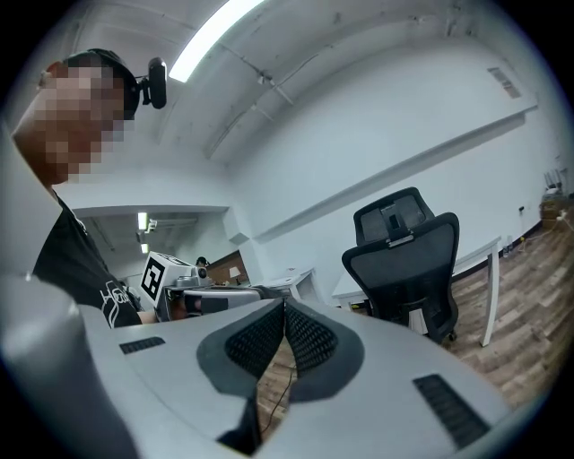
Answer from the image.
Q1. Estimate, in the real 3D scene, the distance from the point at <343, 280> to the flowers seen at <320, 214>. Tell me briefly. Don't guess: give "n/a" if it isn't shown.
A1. n/a

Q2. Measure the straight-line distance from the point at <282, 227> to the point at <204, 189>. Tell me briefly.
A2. My estimate is 1.4 m.

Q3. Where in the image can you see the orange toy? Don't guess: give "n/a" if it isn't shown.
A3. n/a

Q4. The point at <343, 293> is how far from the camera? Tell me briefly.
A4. 0.7 m, roughly.

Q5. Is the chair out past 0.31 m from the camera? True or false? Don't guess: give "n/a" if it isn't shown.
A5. True.

